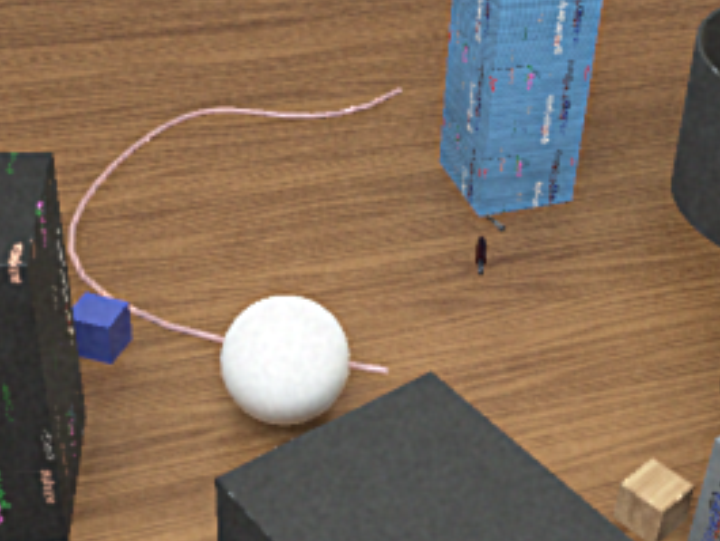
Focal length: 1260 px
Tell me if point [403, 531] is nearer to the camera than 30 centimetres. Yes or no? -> no
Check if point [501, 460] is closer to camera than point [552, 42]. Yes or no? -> yes
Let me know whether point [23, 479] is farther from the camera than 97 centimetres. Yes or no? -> no
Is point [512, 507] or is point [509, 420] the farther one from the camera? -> point [509, 420]
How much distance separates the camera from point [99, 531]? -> 62.3 centimetres
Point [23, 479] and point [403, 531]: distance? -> 17.5 centimetres
